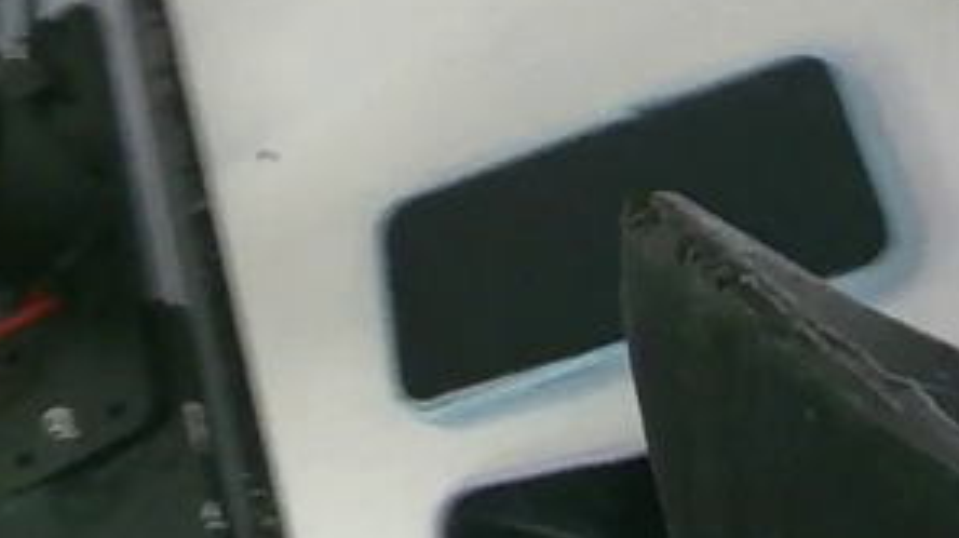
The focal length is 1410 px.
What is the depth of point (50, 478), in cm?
47.1
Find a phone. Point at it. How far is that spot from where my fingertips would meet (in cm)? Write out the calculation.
Where the fingertips would meet: at (259, 221), depth ~ 15.0 cm
Phone: at (507, 244), depth ~ 41.4 cm
Ahead = object depth - fingertip depth = 41.4 - 15.0 = 26.4 cm
Right of the fingertips ~ 7.0 cm
Down from the fingertips ~ 3.7 cm
Total distance = sqrt(ahead**2 + right**2 + down**2) = sqrt(26.4**2 + 7.0**2 + 3.7**2) = 27.6 cm
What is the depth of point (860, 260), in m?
0.355
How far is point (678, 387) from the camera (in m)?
0.127
